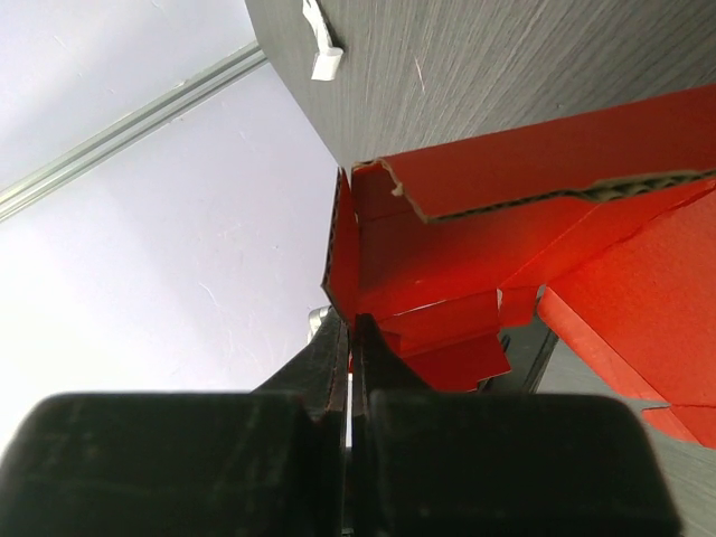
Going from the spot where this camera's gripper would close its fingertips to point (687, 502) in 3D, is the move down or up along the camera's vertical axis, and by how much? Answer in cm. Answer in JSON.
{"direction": "down", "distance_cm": 13.3}

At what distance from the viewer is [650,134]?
8.4cm

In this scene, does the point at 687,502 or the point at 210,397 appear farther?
the point at 687,502

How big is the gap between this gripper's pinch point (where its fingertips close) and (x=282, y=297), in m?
0.60

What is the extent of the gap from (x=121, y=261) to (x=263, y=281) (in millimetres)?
240

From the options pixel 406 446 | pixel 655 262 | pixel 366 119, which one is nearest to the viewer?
pixel 406 446

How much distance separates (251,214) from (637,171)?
701 mm

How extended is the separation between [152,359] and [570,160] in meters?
0.77

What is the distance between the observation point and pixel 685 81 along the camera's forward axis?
0.404 feet

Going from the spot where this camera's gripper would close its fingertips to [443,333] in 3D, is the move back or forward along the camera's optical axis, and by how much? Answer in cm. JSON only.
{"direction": "forward", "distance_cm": 7.4}

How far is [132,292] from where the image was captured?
726 millimetres

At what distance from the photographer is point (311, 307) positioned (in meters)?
0.73

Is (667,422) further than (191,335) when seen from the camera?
No

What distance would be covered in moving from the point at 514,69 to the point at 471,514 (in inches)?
7.68

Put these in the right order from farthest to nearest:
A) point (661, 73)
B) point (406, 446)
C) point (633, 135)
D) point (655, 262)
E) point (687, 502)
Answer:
point (687, 502)
point (655, 262)
point (661, 73)
point (633, 135)
point (406, 446)

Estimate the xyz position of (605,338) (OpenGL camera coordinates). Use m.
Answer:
(0.108, -0.031, -0.191)

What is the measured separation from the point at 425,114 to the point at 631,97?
163 millimetres

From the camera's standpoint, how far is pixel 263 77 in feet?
2.43

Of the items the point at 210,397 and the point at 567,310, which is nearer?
the point at 210,397

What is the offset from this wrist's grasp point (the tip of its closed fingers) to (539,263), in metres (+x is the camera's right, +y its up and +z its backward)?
(0.076, 0.020, -0.027)

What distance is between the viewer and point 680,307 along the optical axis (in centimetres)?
14.9

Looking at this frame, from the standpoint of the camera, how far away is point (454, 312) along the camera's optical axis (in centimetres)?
21.1

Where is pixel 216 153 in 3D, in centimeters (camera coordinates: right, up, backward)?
(-24.1, 19.2, -73.6)

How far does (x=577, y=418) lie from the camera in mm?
34

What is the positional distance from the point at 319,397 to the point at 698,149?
84 millimetres

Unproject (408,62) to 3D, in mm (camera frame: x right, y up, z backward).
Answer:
(30, 126, -267)

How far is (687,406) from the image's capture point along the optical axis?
0.17 m
